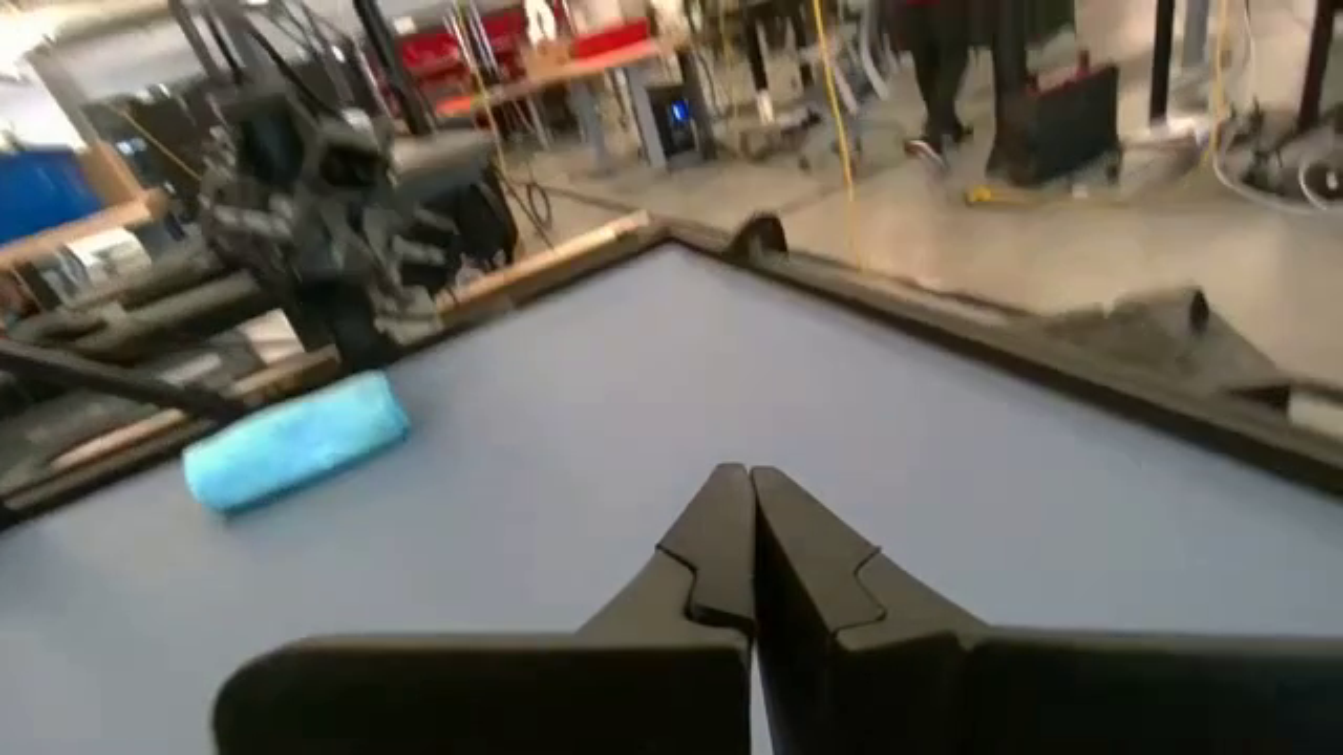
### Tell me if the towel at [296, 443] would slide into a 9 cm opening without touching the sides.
yes

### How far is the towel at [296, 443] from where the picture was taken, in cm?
51

